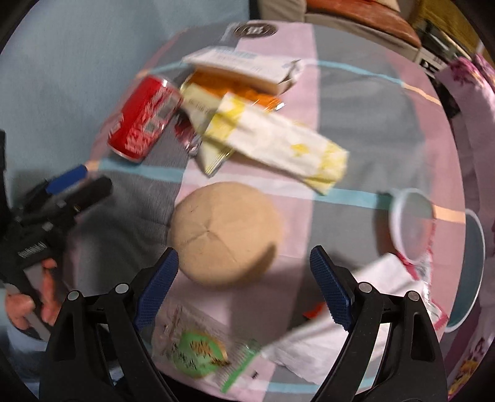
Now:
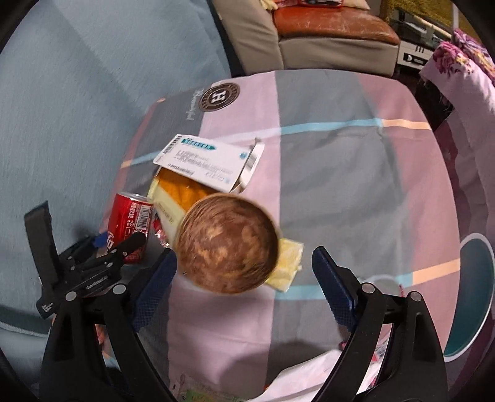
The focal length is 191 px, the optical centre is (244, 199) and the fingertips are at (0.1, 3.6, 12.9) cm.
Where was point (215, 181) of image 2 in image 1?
[262, 74]
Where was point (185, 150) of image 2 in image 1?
[222, 54]
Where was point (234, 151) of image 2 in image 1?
[276, 62]
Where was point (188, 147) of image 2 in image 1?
[225, 53]
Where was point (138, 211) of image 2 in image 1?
[164, 99]
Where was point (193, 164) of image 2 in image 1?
[233, 62]
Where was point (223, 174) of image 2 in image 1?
[270, 71]
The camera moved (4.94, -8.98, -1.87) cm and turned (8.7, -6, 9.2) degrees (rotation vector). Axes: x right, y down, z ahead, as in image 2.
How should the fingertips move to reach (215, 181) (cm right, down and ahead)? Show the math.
Match in image 1: (262, 74)
Lens distortion: too large to triangulate
Depth by eye ≈ 19.9 cm
Right of the camera = (x − centre x) × depth / focal length = (215 − 244) × 19.9 / 191 = -3.0 cm
Down from the camera = (y − centre y) × depth / focal length = (181 − 199) × 19.9 / 191 = -1.9 cm
From the fingertips = (right, down, depth) − fingertips = (-3.0, -1.9, 19.9) − (0.1, 3.6, 12.9) = (-3.1, -5.5, 7.0) cm
Between the fingers? no
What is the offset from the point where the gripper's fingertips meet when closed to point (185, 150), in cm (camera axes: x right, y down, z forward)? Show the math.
Match in image 1: (222, 54)
Lens distortion: too large to triangulate
Depth by eye ≈ 23.7 cm
Right of the camera ≈ -7.9 cm
Down from the camera ≈ -6.5 cm
From the fingertips = (right, down, depth) − fingertips = (-7.9, -6.5, 23.7) − (0.1, 3.6, 12.9) = (-8.0, -10.1, 10.8) cm
Between the fingers? no
